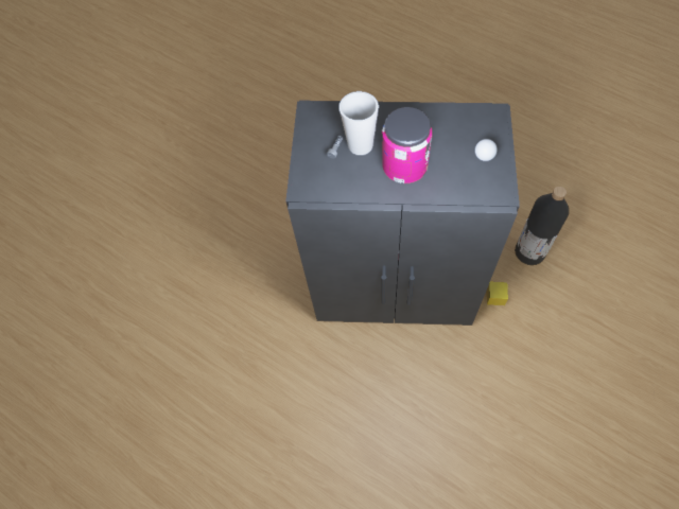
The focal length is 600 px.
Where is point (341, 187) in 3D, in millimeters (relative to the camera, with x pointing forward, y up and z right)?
(1108, 125, 3)

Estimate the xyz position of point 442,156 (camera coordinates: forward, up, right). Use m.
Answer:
(1.126, 0.187, 0.197)

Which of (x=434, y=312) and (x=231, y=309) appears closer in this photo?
(x=434, y=312)

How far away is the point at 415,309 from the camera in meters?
1.496

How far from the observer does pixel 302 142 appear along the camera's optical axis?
1159mm

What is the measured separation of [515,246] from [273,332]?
0.721 meters

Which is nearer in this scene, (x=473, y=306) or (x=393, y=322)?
(x=473, y=306)

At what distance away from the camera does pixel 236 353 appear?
5.208 ft

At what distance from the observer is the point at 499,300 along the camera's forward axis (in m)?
1.574

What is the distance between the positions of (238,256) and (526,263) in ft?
2.681

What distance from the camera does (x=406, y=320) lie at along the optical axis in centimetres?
157.3

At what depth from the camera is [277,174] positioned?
1.841m

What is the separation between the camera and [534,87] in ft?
6.373

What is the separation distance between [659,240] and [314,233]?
1080 mm

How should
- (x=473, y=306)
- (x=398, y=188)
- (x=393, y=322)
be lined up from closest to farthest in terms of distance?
(x=398, y=188) < (x=473, y=306) < (x=393, y=322)

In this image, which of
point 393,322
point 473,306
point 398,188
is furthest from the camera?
point 393,322

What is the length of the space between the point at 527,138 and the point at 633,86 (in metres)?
0.427

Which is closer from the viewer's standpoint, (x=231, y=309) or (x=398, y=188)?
(x=398, y=188)

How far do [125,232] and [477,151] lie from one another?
1.123m

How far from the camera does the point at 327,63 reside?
2.039m

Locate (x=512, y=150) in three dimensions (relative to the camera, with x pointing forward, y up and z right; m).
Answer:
(1.124, 0.199, 0.331)

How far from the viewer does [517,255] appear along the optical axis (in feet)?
5.441

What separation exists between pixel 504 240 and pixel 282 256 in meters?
0.740
